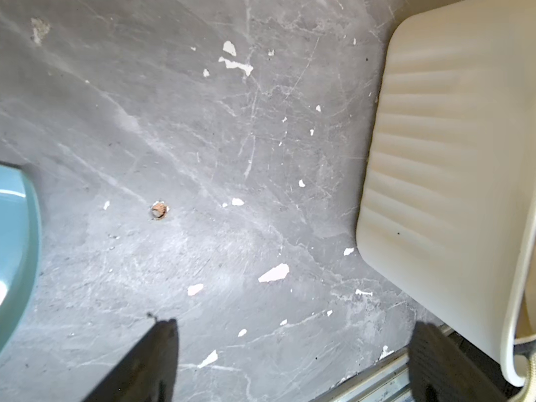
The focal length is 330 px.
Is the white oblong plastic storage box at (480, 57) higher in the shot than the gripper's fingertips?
Yes.
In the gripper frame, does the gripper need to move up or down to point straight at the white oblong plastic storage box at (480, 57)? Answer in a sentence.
In the gripper's own frame, pointing straight at the white oblong plastic storage box at (480, 57) requires the gripper to move up.
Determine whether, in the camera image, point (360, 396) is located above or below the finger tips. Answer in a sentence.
Point (360, 396) appears below the finger tips in the camera image.
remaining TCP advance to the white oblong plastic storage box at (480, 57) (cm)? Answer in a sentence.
The approach-axis offset between the TCP and the white oblong plastic storage box at (480, 57) is 14.6 centimetres.
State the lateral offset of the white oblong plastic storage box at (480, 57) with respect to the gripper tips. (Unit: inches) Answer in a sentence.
The off-center distance of the white oblong plastic storage box at (480, 57) from the gripper centerline is 4.7 inches right.
